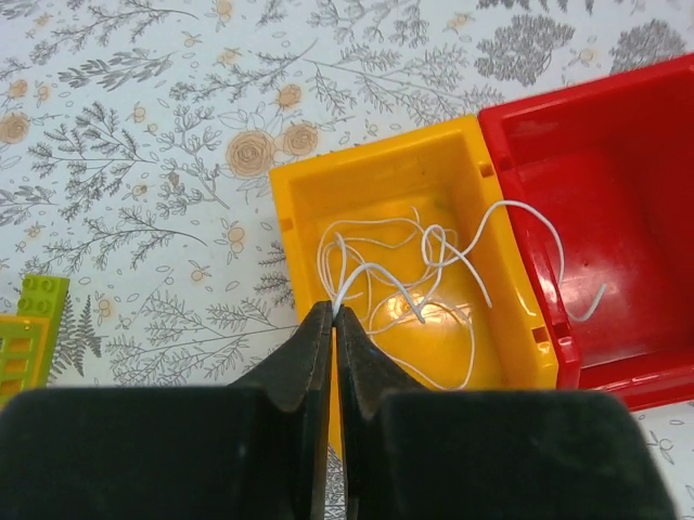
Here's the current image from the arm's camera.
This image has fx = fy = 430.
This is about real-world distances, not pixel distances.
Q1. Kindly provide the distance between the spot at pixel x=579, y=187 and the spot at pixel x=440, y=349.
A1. 5.8 in

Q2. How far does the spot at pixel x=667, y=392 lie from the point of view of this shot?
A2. 9.1 in

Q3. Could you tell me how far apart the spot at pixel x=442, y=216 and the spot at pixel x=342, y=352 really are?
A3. 8.6 in

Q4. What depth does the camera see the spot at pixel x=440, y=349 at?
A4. 11.1 in

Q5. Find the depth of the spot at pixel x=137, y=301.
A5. 12.7 in

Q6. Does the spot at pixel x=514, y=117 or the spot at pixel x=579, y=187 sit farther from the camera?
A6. the spot at pixel x=579, y=187

